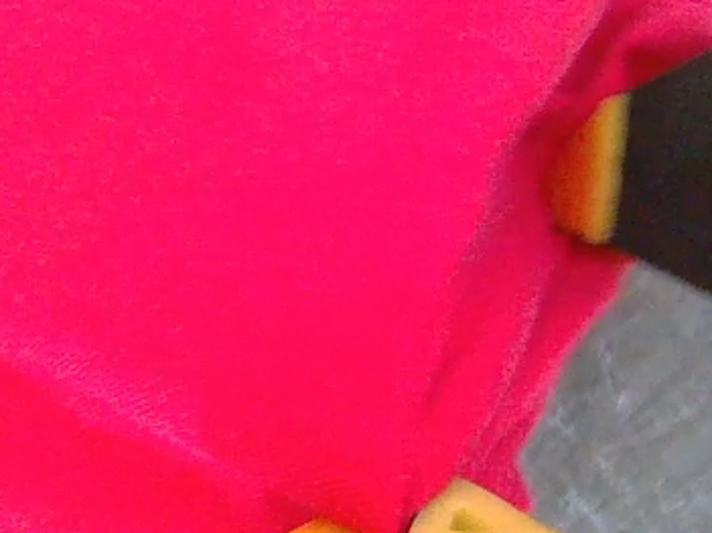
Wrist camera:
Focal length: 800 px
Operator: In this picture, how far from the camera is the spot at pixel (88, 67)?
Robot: 201 millimeters
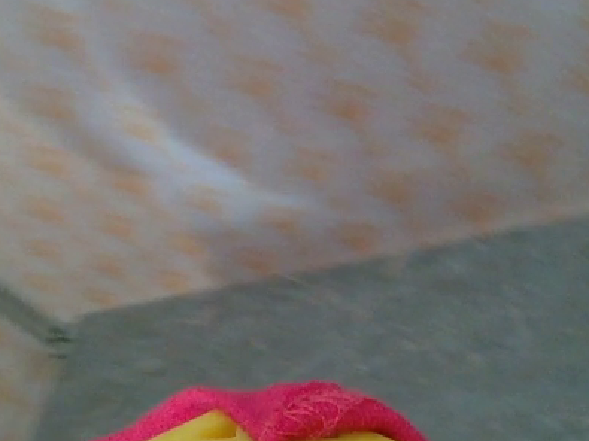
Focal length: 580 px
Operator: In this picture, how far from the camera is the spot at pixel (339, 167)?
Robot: 624 millimeters
